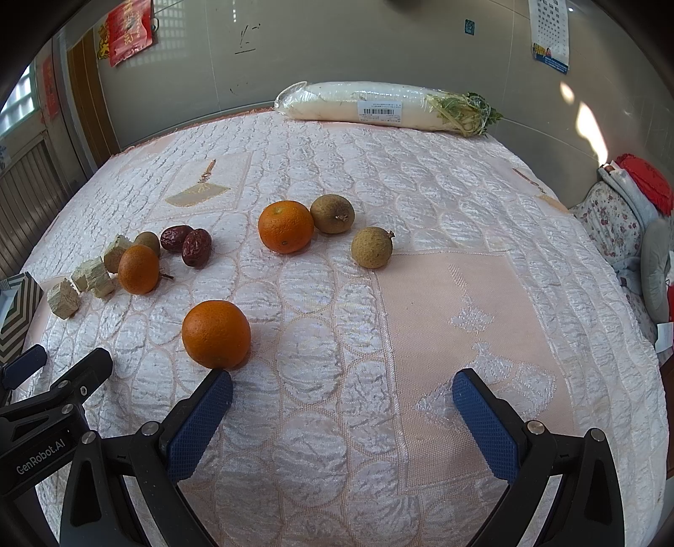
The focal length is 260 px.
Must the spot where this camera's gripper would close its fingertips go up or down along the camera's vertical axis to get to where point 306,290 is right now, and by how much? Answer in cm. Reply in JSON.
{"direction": "up", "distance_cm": 4.1}

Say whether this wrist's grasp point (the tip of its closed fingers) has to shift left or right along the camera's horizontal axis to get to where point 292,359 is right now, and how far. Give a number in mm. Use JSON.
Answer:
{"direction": "left", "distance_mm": 22}

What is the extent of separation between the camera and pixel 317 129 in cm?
29.6

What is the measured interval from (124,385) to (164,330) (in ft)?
0.14

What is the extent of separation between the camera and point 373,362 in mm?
116

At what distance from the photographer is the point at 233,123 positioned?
0.36 meters

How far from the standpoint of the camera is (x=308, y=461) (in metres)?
0.09

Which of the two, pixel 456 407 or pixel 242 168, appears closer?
pixel 456 407

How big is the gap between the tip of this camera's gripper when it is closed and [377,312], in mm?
35

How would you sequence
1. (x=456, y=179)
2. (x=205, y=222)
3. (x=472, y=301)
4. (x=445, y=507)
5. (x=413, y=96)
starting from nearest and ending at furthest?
1. (x=445, y=507)
2. (x=472, y=301)
3. (x=205, y=222)
4. (x=456, y=179)
5. (x=413, y=96)

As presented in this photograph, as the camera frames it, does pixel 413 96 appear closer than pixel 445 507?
No

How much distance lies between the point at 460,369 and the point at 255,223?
0.16m

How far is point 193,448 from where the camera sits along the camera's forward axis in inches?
2.61

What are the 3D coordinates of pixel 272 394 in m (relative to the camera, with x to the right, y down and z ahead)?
(-0.029, 0.042, 0.108)

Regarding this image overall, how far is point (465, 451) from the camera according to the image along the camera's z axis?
89 millimetres

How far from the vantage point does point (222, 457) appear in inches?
3.51

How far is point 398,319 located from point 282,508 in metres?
0.10

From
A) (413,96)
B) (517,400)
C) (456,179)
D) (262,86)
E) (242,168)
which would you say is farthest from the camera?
(262,86)

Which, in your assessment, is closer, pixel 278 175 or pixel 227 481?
pixel 227 481

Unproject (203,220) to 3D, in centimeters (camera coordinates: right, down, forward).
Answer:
(-11.1, -6.4, 18.6)

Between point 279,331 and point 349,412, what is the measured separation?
0.173ft

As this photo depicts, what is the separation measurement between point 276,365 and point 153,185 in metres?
0.29

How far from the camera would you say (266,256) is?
6.25 inches

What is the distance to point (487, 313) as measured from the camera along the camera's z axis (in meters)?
0.13

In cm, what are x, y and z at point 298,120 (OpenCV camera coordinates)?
(-6.4, -28.4, 33.9)

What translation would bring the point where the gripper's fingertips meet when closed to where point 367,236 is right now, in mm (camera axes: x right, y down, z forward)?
(15, -71, 10)

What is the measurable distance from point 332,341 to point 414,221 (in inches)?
4.34
